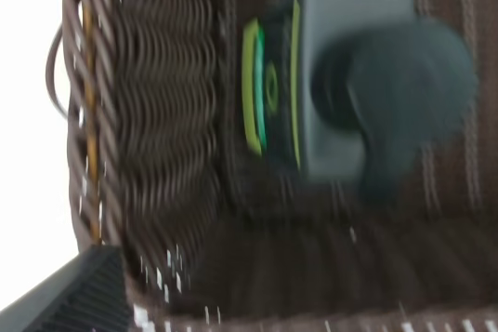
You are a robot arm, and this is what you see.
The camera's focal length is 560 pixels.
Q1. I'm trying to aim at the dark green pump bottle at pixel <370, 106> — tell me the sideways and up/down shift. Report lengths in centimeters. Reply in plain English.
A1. 1.3 cm right and 2.7 cm up to line up with the dark green pump bottle at pixel <370, 106>.

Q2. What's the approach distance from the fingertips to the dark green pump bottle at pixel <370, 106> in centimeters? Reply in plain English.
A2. I'd say 2.2 cm.

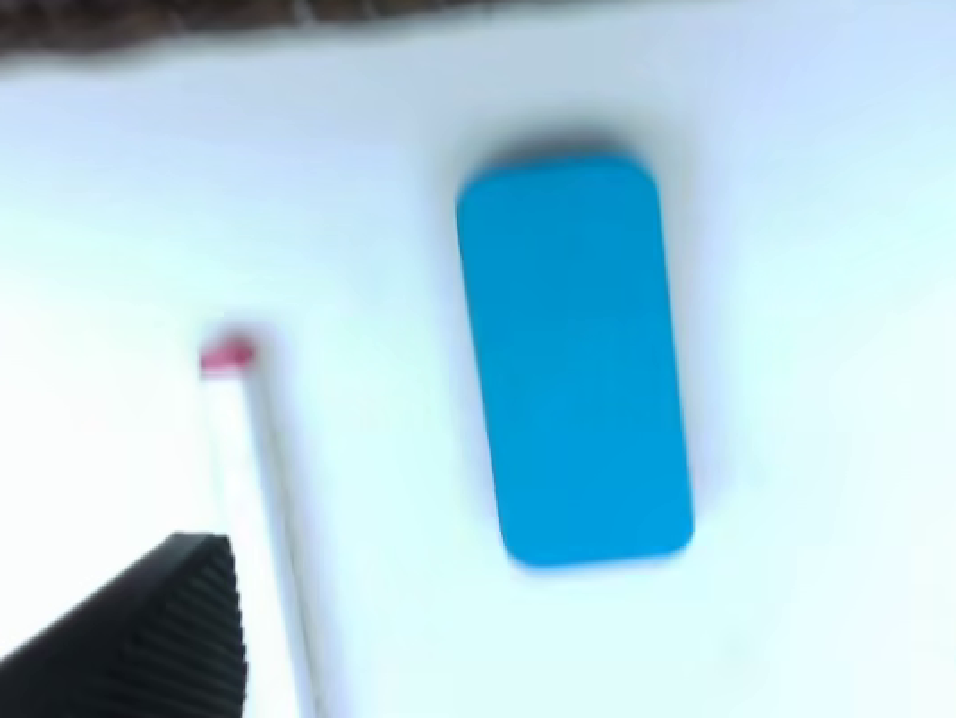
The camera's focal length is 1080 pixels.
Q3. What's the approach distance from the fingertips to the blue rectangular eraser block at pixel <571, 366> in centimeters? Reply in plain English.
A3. I'd say 13.4 cm.

